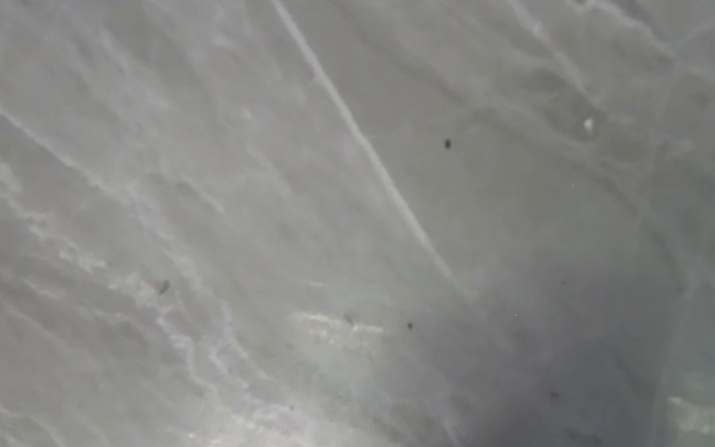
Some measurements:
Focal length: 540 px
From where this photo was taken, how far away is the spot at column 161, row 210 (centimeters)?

Approx. 10.1 centimetres

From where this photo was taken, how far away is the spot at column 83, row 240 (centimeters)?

Approx. 10.6 centimetres

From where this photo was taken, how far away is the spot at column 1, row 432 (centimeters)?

Approx. 11.7 centimetres

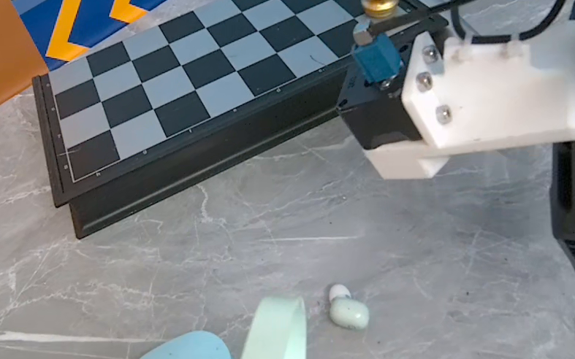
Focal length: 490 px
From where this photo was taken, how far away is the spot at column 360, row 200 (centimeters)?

Approx. 34.2 centimetres

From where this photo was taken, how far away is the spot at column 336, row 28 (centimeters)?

Approx. 40.3 centimetres

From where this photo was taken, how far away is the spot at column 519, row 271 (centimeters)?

Approx. 30.0 centimetres

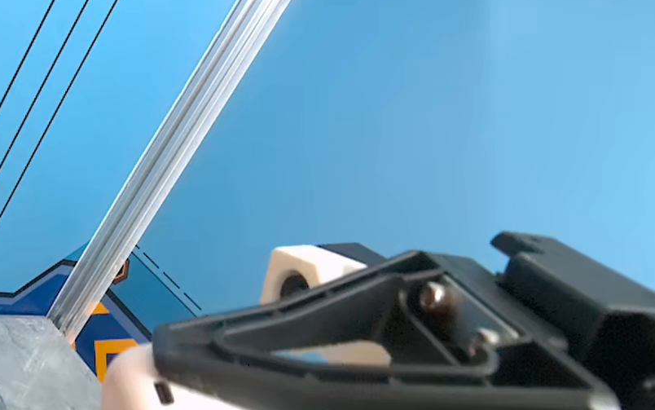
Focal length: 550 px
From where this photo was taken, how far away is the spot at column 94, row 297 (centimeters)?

Approx. 75.7 centimetres

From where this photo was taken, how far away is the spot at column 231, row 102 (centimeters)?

Approx. 77.0 centimetres

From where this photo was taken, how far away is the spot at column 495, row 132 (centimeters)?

Approx. 68.2 centimetres

